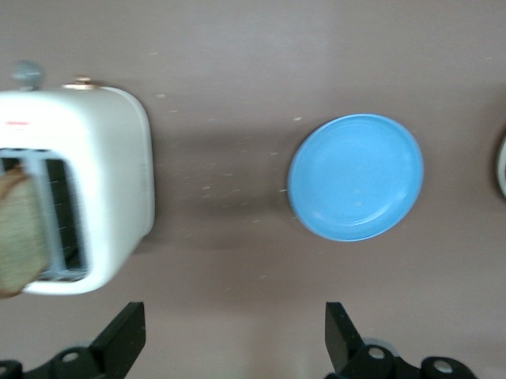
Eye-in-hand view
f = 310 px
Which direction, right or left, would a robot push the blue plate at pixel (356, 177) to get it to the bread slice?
Left
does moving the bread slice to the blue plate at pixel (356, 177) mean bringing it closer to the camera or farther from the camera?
Farther
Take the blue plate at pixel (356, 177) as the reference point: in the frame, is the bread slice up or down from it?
Down
